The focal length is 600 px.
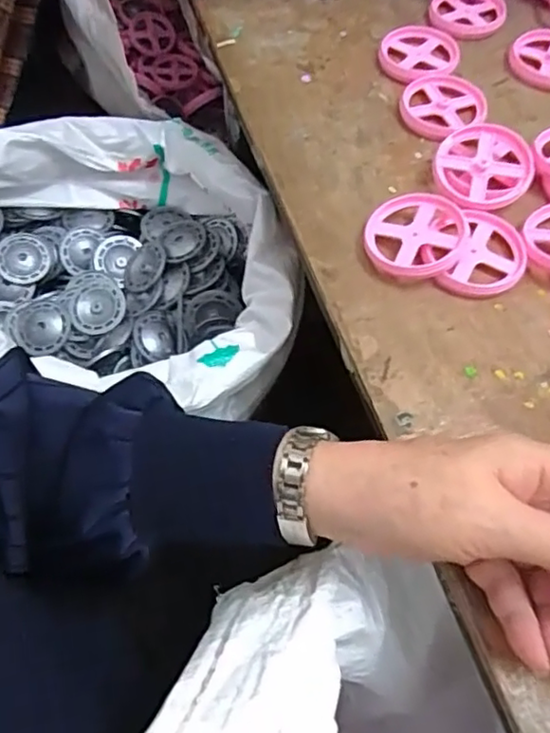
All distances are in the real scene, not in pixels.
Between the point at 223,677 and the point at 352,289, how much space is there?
22.7 centimetres

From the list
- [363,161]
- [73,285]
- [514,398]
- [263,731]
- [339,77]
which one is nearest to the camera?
[263,731]

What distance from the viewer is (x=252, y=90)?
484 millimetres

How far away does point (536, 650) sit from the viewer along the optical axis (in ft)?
0.92

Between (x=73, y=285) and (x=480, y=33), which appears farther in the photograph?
(x=73, y=285)

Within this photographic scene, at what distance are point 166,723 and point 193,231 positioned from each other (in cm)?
46.7

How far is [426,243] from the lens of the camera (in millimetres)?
396

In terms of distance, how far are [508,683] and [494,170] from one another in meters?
0.30

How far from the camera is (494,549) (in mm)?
263

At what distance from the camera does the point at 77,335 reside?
596 millimetres

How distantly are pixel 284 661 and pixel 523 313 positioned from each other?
9.71 inches

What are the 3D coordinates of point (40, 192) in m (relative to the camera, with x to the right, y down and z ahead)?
(-0.263, -0.196, 0.634)

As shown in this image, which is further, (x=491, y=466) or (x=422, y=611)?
(x=422, y=611)

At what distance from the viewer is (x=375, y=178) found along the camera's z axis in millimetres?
436

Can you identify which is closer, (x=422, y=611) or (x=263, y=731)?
(x=263, y=731)

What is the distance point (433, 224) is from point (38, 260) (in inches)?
16.48

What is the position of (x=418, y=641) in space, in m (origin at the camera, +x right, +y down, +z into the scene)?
(0.083, 0.160, 0.392)

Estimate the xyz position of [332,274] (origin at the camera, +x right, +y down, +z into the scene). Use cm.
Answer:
(3.7, -6.3, 39.7)

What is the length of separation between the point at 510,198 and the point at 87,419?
0.32 m

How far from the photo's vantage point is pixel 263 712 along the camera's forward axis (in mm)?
271

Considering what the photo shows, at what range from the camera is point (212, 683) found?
0.28 metres

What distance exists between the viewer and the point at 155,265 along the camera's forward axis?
2.030 feet

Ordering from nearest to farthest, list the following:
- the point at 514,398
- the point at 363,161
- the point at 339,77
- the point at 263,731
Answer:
the point at 263,731, the point at 514,398, the point at 363,161, the point at 339,77
